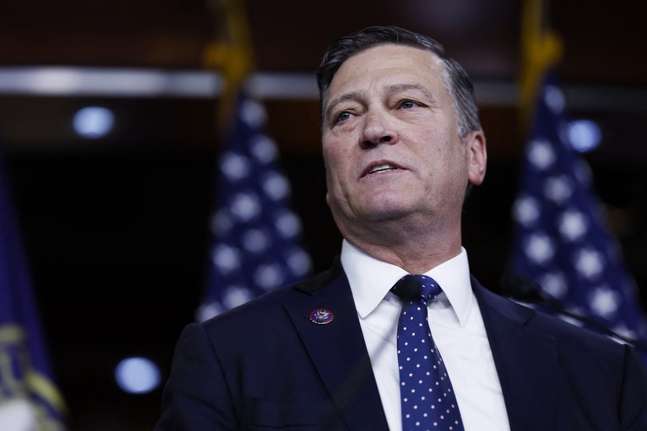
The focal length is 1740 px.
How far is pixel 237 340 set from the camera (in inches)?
116

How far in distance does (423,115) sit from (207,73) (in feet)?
17.9

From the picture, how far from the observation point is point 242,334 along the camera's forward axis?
9.78 feet

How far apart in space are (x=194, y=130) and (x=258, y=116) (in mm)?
1812

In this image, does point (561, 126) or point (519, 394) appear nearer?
point (519, 394)

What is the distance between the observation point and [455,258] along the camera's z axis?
336cm

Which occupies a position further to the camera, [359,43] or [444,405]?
[359,43]

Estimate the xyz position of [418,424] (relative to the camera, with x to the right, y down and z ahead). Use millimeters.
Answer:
(150, 329, 2744)

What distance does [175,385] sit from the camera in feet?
9.18

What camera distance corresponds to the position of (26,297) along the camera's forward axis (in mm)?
5461

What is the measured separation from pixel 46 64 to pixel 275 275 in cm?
212

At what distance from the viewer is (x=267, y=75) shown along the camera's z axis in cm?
914

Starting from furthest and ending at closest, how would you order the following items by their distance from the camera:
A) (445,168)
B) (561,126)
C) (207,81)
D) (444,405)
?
(207,81), (561,126), (445,168), (444,405)

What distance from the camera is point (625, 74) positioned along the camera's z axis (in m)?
9.23

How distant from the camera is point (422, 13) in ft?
29.2

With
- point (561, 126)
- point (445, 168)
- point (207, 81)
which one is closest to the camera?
point (445, 168)

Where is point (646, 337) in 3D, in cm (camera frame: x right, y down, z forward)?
(126, 48, 679)

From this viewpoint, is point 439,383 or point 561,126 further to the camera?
point 561,126

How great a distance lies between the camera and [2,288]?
530cm

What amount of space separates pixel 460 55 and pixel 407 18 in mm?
375

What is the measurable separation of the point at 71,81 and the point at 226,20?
49.7 inches

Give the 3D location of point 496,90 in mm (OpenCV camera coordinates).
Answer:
(906, -655, 9148)

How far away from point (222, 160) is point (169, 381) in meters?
4.48
